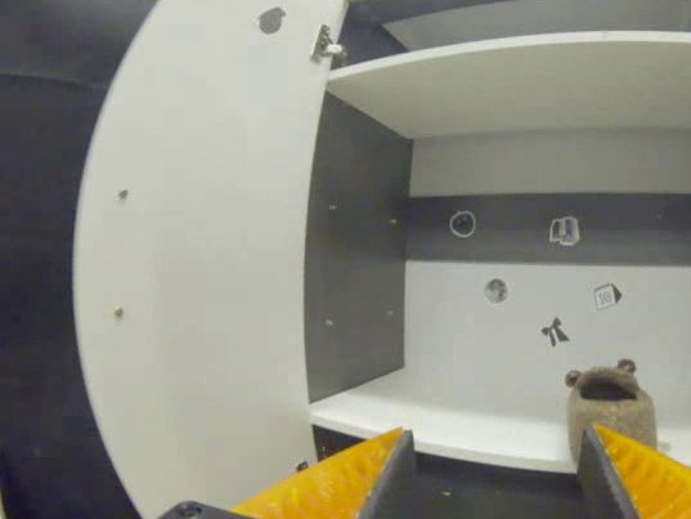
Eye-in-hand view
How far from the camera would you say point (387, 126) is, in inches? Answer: 24.8
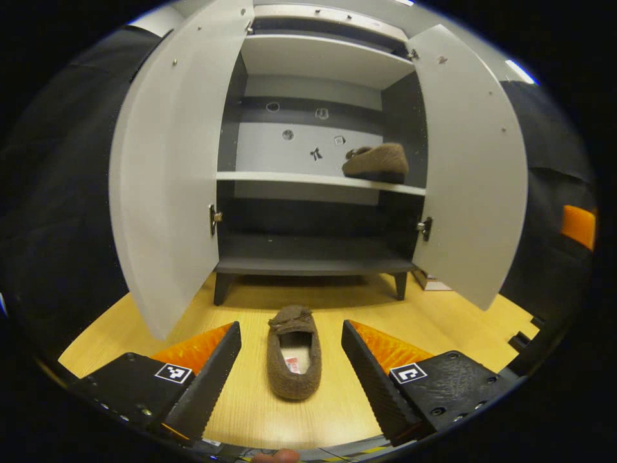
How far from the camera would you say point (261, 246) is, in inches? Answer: 19.6
